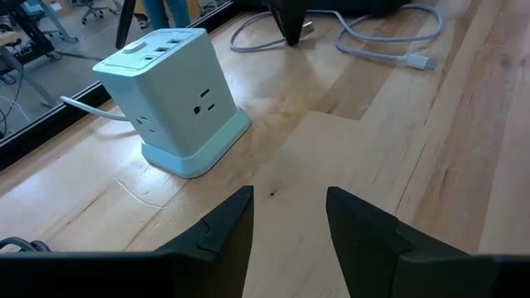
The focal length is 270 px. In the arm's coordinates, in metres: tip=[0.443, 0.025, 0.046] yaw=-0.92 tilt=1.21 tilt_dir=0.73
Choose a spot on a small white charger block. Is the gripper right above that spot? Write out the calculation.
Small white charger block: at (161, 75)
Going straight down, the gripper lands at: (307, 258)
Offset right in the image ≈ -0.072 m
Offset up in the image ≈ 0.087 m
Image right, in the arm's axes = (cos(yaw), sin(yaw)) = (cos(-0.92), sin(-0.92)) = (0.606, -0.796)
Image up, in the arm's axes = (-sin(yaw), cos(yaw)) = (0.796, 0.606)
Move = offset right × image right + offset up × image up = -0.072 × (0.606, -0.796) + 0.087 × (0.796, 0.606) = (0.026, 0.110) m
Target = tip + move = (0.443, 0.025) + (0.026, 0.110) = (0.469, 0.135) m
Distance to move = √(0.026² + 0.110²) = 0.113 m
Lined up (within 0.02 m)? 0.113 ≥ 0.02, so no
